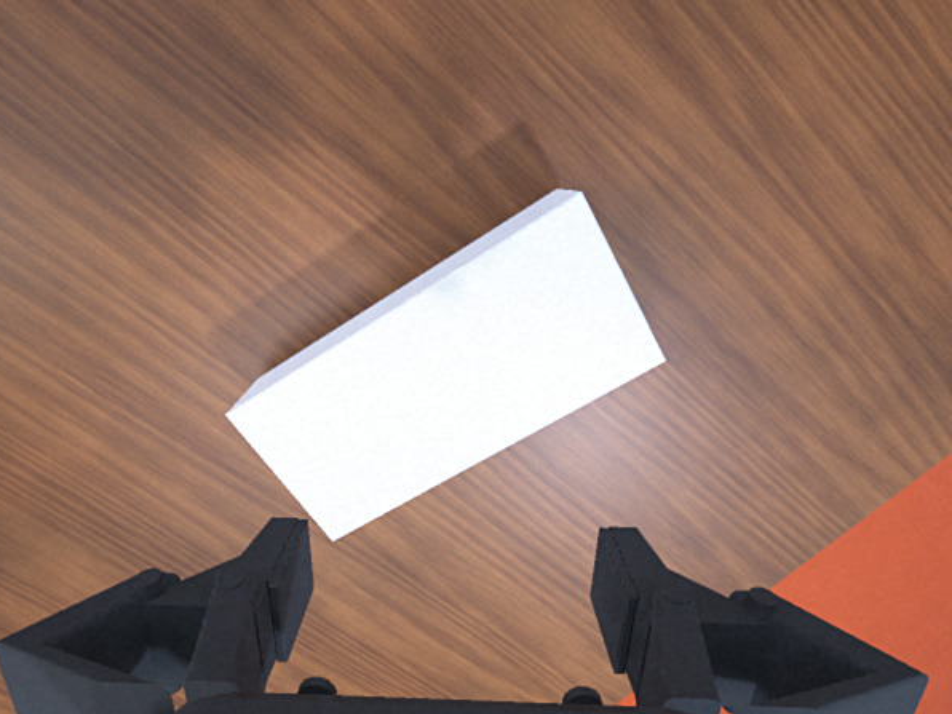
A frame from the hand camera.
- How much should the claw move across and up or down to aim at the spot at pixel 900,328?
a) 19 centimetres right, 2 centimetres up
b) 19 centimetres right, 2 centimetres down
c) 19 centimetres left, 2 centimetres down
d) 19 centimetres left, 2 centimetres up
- a
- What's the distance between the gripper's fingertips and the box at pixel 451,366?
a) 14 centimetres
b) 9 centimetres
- b
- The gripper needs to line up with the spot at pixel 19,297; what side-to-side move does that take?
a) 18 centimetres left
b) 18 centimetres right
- a
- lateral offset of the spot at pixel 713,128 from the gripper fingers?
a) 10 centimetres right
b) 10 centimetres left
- a
